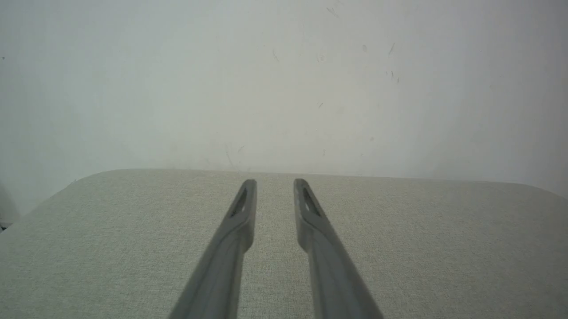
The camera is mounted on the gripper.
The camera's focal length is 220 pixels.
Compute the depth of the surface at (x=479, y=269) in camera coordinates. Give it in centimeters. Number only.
24.3
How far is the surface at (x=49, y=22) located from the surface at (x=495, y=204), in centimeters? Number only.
95.3
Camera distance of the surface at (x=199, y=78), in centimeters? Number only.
50.6
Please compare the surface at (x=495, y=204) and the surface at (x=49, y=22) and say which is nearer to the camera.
surface at (x=495, y=204)
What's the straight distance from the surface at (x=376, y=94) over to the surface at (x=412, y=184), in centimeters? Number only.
23.1
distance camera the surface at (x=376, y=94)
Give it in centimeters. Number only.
53.3
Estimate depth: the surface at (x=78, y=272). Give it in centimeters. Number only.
22.5
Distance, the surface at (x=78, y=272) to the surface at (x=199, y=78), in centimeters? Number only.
41.5
